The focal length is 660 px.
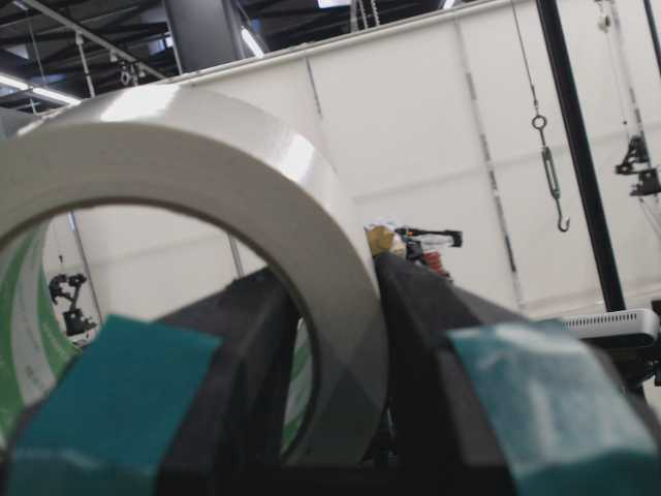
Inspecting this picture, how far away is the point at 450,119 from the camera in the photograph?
138.2cm
